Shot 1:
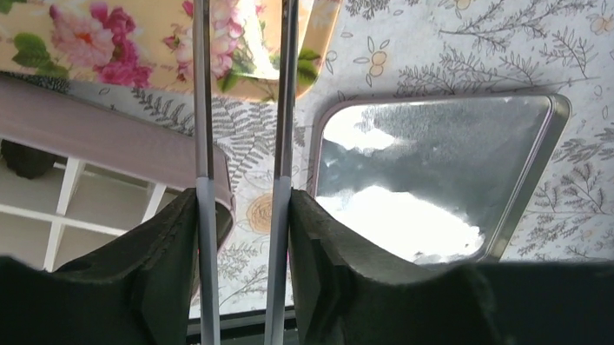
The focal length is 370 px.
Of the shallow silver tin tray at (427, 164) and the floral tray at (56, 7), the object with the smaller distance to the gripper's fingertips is the floral tray.
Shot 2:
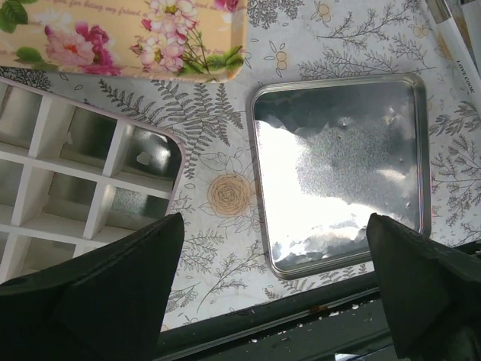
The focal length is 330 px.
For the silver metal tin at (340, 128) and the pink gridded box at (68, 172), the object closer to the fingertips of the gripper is the pink gridded box.
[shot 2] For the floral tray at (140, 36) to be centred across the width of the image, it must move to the right.
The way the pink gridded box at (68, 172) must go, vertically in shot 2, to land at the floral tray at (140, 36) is up.
